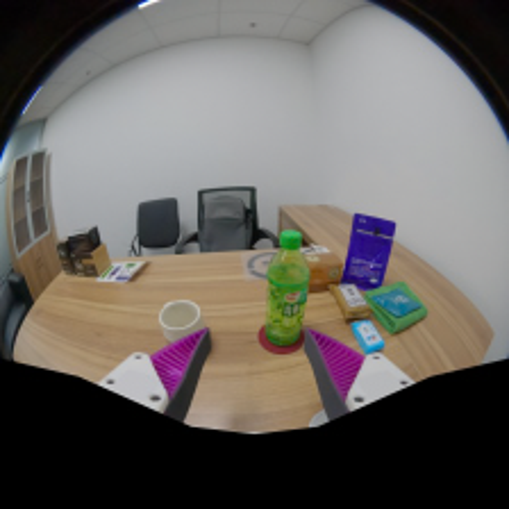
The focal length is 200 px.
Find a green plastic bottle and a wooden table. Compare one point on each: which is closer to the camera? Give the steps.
Green plastic bottle: pixel (287, 289), depth ~ 28.3 cm
Wooden table: pixel (228, 307), depth ~ 43.7 cm
Compare the depths: 28.3 < 43.7
Answer: green plastic bottle
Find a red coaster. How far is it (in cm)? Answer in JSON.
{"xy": [278, 348], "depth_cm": 32.5}
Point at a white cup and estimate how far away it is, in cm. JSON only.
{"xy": [178, 319], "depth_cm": 33.9}
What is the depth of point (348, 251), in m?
0.484
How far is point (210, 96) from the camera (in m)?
1.280
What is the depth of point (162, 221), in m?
1.403
